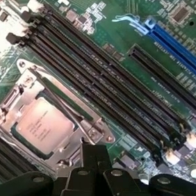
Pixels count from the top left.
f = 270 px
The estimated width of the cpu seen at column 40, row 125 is 4.2 centimetres.
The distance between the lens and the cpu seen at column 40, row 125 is 23.2 centimetres.
